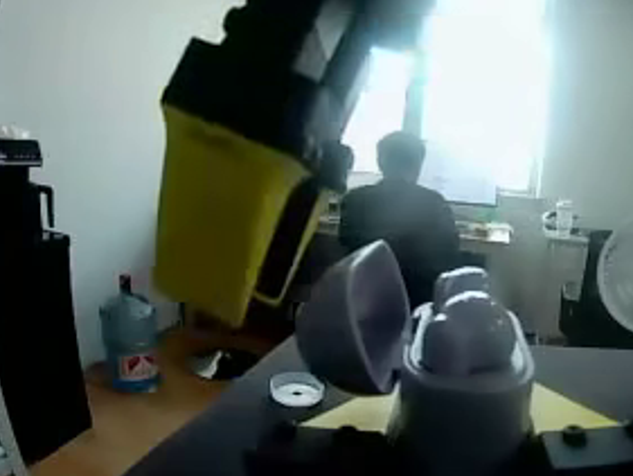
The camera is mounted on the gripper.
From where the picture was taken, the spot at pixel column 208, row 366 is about 219.0cm away.
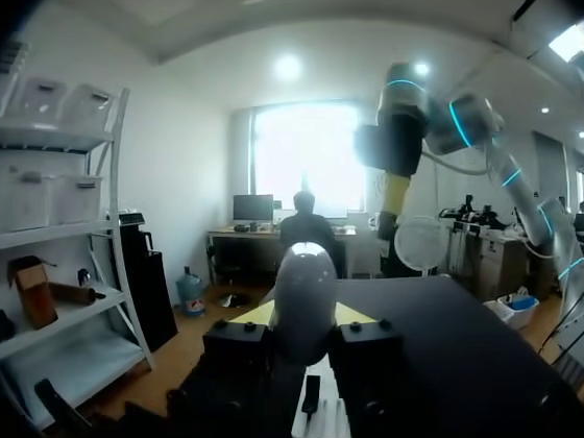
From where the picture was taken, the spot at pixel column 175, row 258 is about 206.5cm away.
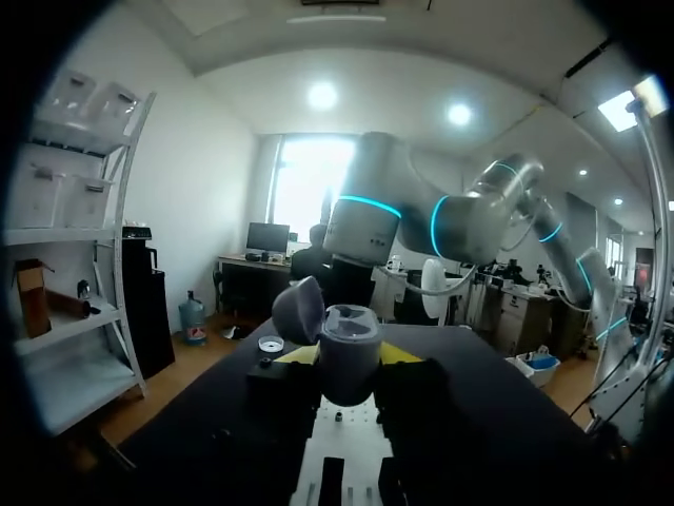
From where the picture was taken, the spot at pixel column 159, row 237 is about 139.6cm away.
